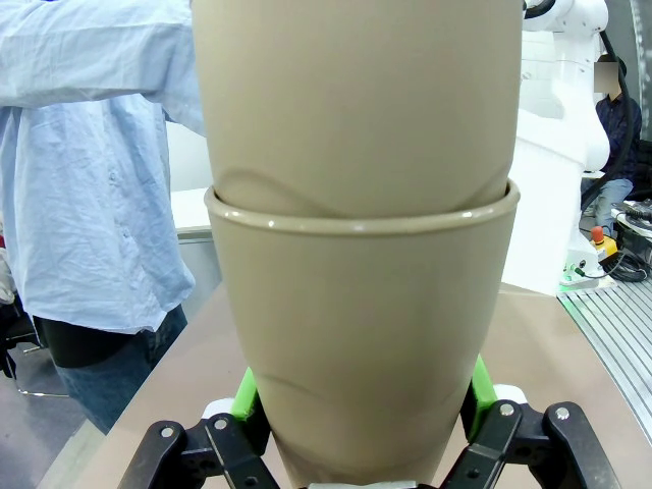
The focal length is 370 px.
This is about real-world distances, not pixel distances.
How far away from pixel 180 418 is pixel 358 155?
41.8 centimetres

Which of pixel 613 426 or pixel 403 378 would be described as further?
pixel 613 426

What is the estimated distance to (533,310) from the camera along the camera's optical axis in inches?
19.69

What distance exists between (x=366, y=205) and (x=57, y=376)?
8.331ft

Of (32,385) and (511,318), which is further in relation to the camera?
(32,385)

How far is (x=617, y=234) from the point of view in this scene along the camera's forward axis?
986 millimetres

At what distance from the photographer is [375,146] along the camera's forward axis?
0.06 m

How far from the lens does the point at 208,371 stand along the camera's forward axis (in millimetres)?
458

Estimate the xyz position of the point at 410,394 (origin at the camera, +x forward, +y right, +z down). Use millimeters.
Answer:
(86, 21, 36)

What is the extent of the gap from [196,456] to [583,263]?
3.311 ft

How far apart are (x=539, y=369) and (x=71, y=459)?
186.5 cm

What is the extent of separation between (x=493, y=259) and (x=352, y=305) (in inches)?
1.30

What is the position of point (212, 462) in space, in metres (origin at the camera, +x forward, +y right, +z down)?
(0.088, -0.032, 0.059)

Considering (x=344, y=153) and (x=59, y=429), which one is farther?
(x=59, y=429)

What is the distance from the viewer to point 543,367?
15.18 inches

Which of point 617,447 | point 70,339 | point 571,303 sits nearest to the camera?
point 617,447

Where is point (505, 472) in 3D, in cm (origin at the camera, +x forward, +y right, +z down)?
(26.7, 16.3, 20.3)

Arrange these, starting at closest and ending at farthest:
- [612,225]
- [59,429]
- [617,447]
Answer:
[617,447], [612,225], [59,429]

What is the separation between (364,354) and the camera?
0.08 m

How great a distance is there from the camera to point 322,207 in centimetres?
6.6

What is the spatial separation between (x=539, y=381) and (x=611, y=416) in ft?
0.34

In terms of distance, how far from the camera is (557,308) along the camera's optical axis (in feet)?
1.61

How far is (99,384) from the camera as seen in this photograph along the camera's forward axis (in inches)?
19.09
